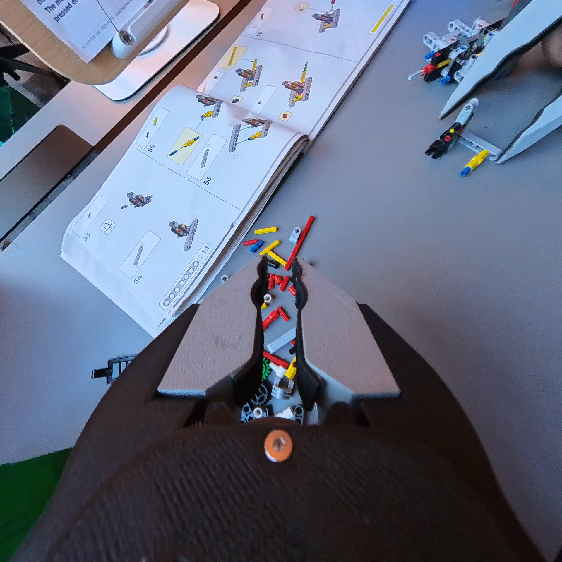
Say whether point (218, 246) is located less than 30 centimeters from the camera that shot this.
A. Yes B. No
A
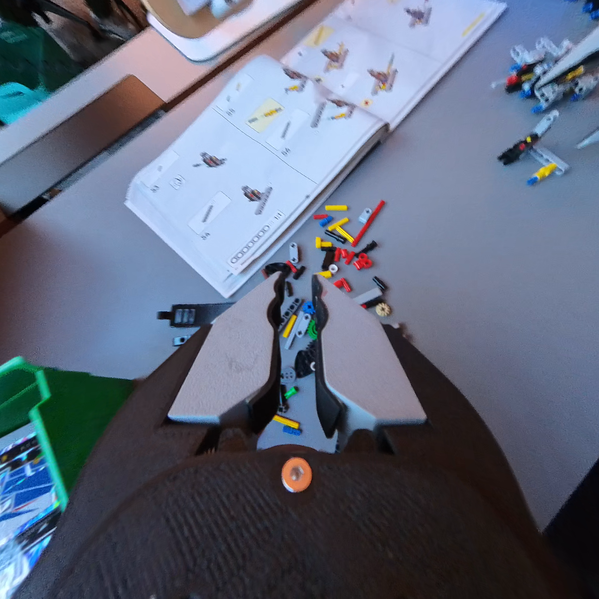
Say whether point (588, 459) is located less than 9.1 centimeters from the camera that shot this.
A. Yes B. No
B
